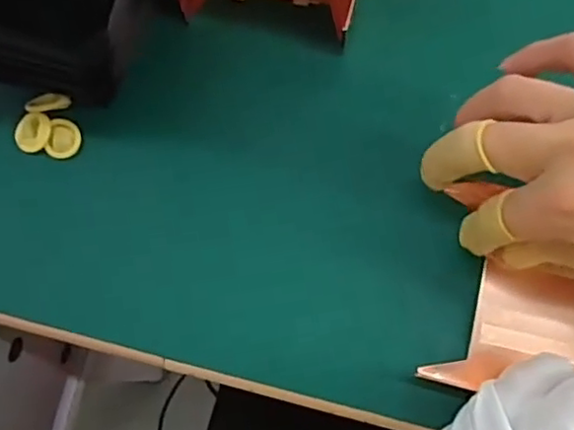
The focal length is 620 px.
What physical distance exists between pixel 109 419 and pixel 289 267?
0.689m

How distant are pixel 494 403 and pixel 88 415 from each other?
2.561 feet

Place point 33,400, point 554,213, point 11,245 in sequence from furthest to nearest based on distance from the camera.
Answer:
point 33,400 → point 11,245 → point 554,213

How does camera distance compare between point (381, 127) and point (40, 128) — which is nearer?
point (40, 128)

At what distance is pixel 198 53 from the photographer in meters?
0.325

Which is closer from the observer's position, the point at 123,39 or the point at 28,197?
the point at 123,39

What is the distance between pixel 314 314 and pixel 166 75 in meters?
0.145

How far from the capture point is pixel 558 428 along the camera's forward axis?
0.698 feet

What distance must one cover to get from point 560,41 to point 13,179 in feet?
0.825

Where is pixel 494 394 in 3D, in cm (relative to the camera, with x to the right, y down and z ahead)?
(7.8, 6.7, 23.5)

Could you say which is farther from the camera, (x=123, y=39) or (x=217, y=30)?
(x=217, y=30)

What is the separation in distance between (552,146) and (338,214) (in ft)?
0.459

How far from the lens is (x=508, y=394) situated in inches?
9.10

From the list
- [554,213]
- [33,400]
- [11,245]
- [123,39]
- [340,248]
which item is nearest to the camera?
[554,213]

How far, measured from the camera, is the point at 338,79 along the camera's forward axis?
0.328m

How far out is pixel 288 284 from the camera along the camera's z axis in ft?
1.073

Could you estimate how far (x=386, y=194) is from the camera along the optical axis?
0.329m

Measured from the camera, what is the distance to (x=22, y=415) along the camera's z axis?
0.402 meters

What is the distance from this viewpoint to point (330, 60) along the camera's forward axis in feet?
1.068

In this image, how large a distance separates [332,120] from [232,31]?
0.071 meters

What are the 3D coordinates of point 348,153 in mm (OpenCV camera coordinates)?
(33, -33, 332)

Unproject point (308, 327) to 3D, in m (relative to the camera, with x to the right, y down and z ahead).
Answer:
(0.011, 0.058, 0.321)

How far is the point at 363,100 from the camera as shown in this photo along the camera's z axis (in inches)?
13.02
